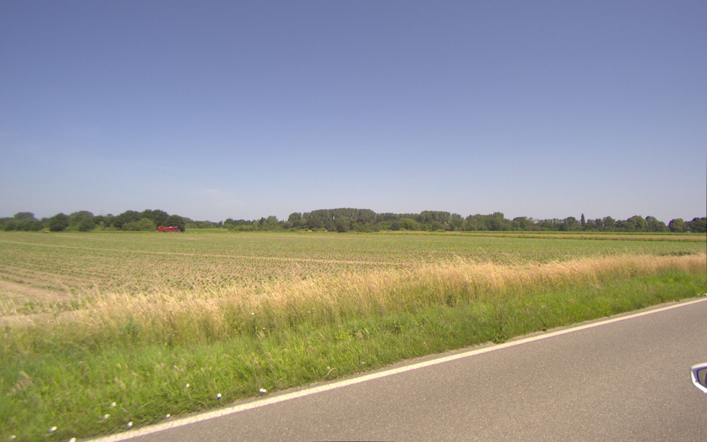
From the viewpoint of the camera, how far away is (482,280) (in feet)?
26.5

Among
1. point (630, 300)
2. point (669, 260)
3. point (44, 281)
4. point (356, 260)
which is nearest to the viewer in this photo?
point (630, 300)

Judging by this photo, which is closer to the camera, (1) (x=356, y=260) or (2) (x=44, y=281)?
(2) (x=44, y=281)

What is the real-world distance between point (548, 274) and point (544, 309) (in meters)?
3.49

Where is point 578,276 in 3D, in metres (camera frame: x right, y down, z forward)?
(6.07, 1.37, 9.90)

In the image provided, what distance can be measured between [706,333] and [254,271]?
693 inches

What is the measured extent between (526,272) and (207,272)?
16.9 meters

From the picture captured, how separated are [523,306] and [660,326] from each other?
2.03 m

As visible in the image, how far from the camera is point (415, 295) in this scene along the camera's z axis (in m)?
6.98

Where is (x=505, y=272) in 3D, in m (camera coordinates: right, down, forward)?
(3.53, 1.12, 8.60)

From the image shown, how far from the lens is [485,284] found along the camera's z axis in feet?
26.3

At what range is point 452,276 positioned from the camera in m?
8.09

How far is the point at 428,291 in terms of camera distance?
24.0 feet

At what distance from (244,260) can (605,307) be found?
26.3 m

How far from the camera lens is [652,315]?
661 centimetres

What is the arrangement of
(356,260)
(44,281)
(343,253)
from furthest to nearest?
(343,253) > (356,260) > (44,281)

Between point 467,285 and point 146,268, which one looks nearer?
point 467,285

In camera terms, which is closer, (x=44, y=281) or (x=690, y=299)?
(x=690, y=299)

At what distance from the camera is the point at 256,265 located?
23.9m

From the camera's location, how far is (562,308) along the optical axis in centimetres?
646

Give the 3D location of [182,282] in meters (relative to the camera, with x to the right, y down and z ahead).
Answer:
(-6.95, 2.27, 14.47)

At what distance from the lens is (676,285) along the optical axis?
30.2 feet

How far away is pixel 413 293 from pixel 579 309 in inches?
118
